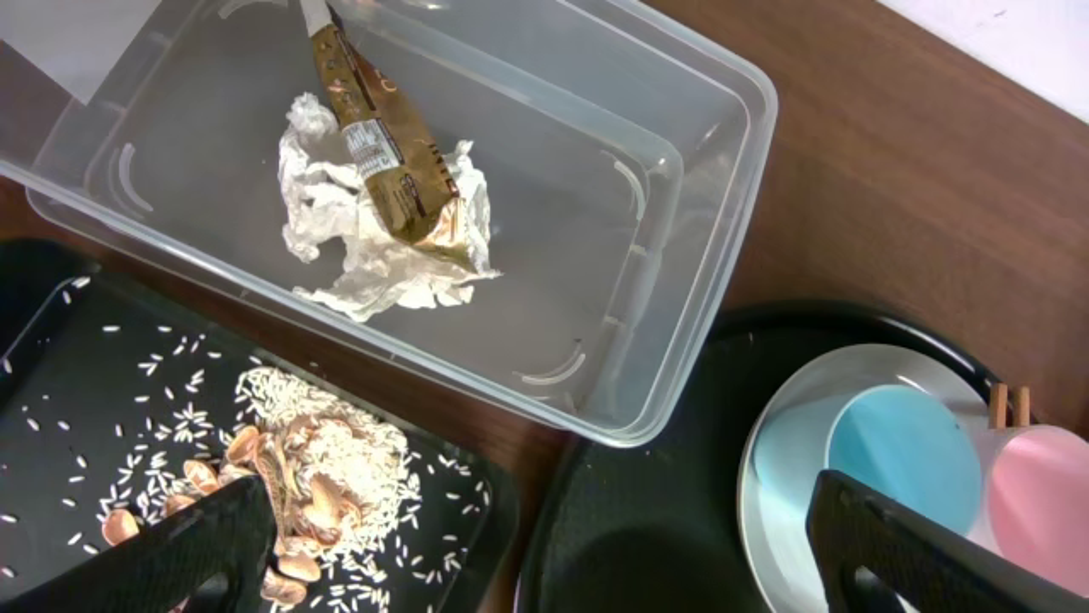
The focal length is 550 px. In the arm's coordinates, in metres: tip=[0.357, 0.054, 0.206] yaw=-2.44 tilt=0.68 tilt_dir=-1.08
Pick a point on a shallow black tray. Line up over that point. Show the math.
Shallow black tray: pixel (77, 382)
Spot straight below the gripper: (477, 448)
Error right in the picture ≈ -0.199 m
Error up in the picture ≈ 0.032 m
Picture right, in the arm's axes = (cos(yaw), sin(yaw)) = (cos(-2.44), sin(-2.44)) = (-0.764, -0.645)
Picture up, in the arm's axes = (-sin(yaw), cos(yaw)) = (0.645, -0.764)
Move = error right × picture right + error up × picture up = -0.199 × (-0.764, -0.645) + 0.032 × (0.645, -0.764) = (0.173, 0.104) m
New position = tip + move = (0.357, 0.054) + (0.173, 0.104) = (0.530, 0.158) m
Length of the move = √(0.173² + 0.104²) = 0.202 m
Already lined up (within 0.02 m)? 0.202 ≥ 0.02, so no
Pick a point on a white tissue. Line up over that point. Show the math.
White tissue: pixel (395, 274)
Spot straight below the gripper: (477, 448)
Error right in the picture ≈ -0.044 m
Error up in the picture ≈ 0.083 m
Picture right, in the arm's axes = (cos(yaw), sin(yaw)) = (cos(-2.44), sin(-2.44)) = (-0.764, -0.645)
Picture up, in the arm's axes = (-sin(yaw), cos(yaw)) = (0.645, -0.764)
Move = error right × picture right + error up × picture up = -0.044 × (-0.764, -0.645) + 0.083 × (0.645, -0.764) = (0.087, -0.035) m
New position = tip + move = (0.357, 0.054) + (0.087, -0.035) = (0.444, 0.019) m
Length of the move = √(0.087² + (-0.035)²) = 0.094 m
Already lined up (within 0.02 m)? 0.094 ≥ 0.02, so no
